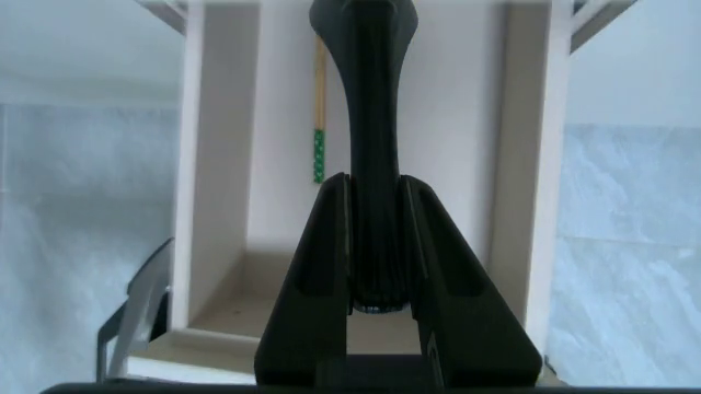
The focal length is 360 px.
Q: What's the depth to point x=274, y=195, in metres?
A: 0.505 metres
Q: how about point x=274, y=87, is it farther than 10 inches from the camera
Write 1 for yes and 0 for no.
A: 1
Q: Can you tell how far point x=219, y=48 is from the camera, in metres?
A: 0.385 metres
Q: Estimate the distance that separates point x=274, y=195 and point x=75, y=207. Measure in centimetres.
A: 84.1 centimetres
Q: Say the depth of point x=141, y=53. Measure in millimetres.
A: 436 millimetres
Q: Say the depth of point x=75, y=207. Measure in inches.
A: 39.7 inches
